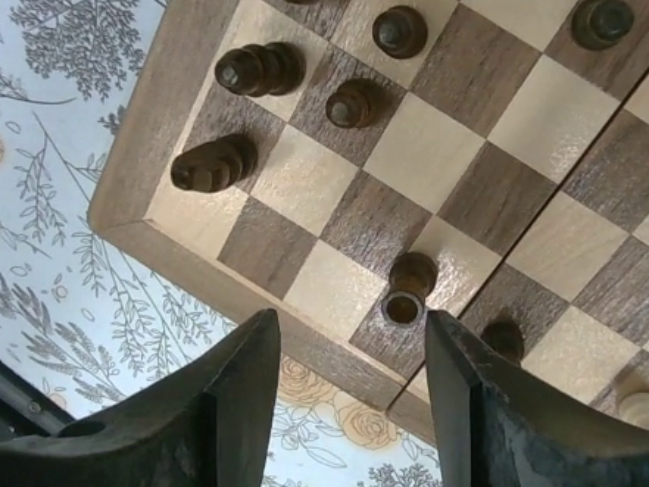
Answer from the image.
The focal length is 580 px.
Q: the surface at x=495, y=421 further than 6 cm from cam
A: yes
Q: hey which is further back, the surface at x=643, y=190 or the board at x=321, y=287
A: the board at x=321, y=287
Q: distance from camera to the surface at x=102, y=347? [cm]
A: around 28.9 cm
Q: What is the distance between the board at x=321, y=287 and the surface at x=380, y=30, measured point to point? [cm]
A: around 9.8 cm
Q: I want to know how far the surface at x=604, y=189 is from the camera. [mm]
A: around 181 mm
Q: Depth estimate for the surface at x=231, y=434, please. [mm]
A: around 100 mm
